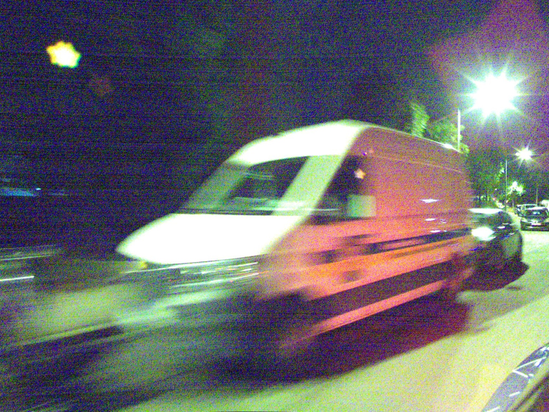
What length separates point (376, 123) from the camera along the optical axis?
4310mm

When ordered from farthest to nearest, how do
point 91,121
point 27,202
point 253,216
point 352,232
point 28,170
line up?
point 27,202 > point 28,170 > point 91,121 > point 352,232 > point 253,216

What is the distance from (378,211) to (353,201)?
30 cm

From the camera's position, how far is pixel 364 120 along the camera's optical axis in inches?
166

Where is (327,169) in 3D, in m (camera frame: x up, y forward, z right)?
(0.36, 3.61, 0.55)

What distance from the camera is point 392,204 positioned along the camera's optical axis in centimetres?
433

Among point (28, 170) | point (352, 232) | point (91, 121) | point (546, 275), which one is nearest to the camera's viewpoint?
point (352, 232)

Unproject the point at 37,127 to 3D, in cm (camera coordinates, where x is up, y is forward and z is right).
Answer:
(140, 603, -441)

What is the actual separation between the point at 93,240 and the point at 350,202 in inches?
258

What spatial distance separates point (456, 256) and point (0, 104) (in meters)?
8.92

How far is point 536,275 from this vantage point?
7999mm

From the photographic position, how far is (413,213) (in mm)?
4696

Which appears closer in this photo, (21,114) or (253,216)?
(253,216)

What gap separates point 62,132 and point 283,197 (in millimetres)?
4788

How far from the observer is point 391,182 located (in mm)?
4373

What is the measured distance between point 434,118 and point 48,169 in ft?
86.9

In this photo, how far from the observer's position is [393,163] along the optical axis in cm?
445

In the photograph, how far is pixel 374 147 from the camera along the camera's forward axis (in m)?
4.18

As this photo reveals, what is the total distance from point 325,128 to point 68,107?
4.86m

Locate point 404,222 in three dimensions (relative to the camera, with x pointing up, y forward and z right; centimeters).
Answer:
(-20, 443, 164)

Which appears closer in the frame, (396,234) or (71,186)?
(396,234)

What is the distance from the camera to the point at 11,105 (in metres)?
5.90

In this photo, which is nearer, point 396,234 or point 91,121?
point 396,234
